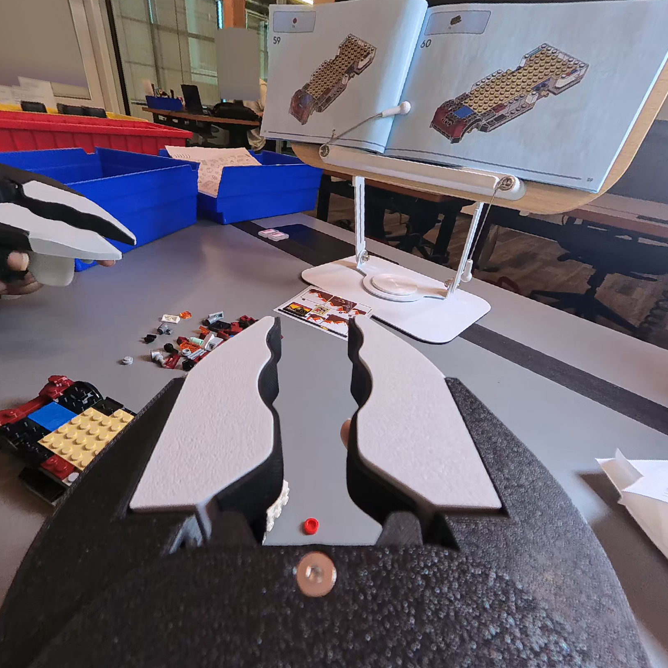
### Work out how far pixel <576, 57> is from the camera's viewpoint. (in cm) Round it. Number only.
28

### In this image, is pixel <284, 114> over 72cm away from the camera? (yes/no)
No

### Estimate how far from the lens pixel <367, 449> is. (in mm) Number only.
73

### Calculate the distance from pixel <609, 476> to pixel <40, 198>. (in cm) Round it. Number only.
46

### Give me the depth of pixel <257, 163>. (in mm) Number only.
779

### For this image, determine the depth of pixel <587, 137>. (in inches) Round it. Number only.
11

